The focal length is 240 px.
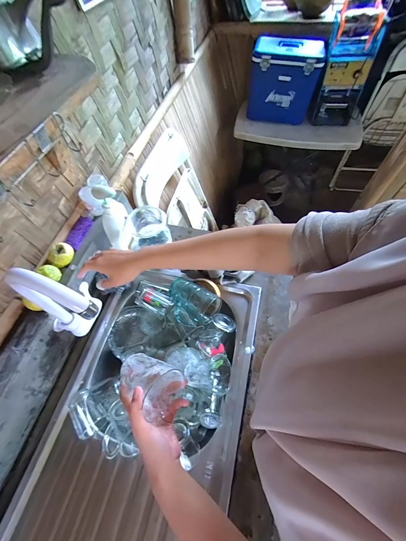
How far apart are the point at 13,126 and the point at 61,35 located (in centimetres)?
43.1

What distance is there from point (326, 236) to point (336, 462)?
211 mm

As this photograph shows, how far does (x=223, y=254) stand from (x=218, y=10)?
184.7 cm

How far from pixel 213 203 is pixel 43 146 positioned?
131.7cm

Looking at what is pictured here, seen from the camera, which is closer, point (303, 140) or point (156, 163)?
point (156, 163)

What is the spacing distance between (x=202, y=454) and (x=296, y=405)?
0.358 meters

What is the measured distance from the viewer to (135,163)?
0.853 meters

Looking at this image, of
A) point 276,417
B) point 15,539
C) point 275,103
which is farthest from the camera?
point 275,103

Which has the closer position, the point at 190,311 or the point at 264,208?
the point at 190,311

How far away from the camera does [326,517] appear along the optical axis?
0.168 meters

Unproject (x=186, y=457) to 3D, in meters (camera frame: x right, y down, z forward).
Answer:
(-0.034, 0.378, 0.480)

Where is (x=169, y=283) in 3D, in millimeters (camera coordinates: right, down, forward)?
(-96, 37, 682)

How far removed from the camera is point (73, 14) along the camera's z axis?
1.950 ft

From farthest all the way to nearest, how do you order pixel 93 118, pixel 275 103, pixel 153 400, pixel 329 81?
pixel 275 103
pixel 329 81
pixel 93 118
pixel 153 400

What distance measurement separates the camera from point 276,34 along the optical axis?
51.20 inches

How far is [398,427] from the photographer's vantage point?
14.4 centimetres

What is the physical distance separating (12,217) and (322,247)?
59.9 cm

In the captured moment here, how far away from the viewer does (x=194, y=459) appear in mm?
477

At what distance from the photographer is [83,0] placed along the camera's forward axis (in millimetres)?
611

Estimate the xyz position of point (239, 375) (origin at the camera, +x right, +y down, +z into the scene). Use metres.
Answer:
(0.081, 0.233, 0.528)

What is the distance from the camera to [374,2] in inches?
42.63

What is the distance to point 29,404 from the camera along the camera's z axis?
0.509 meters

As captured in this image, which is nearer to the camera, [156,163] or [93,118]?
[93,118]
